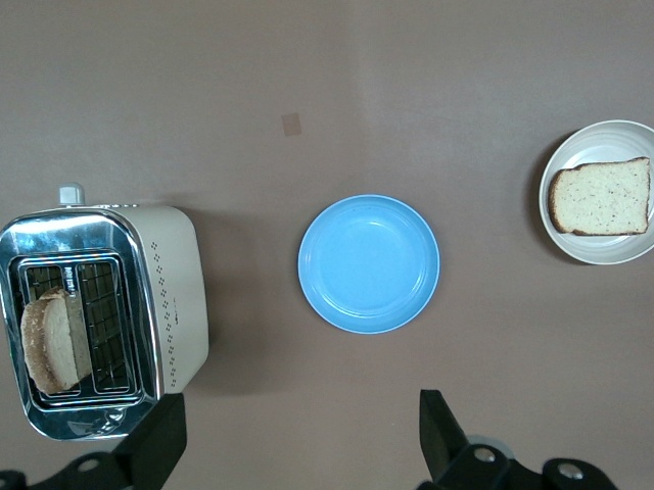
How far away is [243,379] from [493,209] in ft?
1.478

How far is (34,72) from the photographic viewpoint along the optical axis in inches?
21.68

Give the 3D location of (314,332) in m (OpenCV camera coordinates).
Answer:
(-0.024, 0.125, 0.596)

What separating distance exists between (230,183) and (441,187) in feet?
0.997

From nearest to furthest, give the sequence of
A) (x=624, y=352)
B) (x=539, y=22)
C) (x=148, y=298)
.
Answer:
(x=148, y=298)
(x=539, y=22)
(x=624, y=352)

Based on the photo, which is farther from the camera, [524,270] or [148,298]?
[524,270]

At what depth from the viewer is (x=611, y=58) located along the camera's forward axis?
1.789 feet

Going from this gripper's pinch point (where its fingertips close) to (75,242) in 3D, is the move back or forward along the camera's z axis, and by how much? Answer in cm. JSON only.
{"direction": "forward", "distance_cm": 22.9}

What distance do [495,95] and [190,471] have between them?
733mm

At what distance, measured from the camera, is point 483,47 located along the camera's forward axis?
0.545 metres

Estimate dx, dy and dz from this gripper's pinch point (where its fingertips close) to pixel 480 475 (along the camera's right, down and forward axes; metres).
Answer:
(0.047, -0.007, -0.069)

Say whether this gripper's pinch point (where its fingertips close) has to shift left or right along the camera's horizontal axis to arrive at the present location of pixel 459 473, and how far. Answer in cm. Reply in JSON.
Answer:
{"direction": "right", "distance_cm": 4.2}

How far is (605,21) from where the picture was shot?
0.540 meters

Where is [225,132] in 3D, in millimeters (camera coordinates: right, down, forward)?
(-149, -166, 560)

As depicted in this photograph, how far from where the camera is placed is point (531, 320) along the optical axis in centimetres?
59.1

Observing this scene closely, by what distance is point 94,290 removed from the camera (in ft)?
1.374

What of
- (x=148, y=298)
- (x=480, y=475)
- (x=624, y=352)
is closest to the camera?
(x=480, y=475)

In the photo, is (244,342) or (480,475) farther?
(244,342)

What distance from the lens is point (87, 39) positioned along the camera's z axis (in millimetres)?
545

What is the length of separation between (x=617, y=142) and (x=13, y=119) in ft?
2.800

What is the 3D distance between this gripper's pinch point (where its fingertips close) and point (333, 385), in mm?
466

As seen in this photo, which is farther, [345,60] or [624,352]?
[624,352]

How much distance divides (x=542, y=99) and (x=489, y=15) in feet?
0.446

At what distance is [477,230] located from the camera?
1.888 ft

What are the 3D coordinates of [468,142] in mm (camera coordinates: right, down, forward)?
(196, -152, 560)

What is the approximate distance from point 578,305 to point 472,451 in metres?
0.587

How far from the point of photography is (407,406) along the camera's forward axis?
610 mm
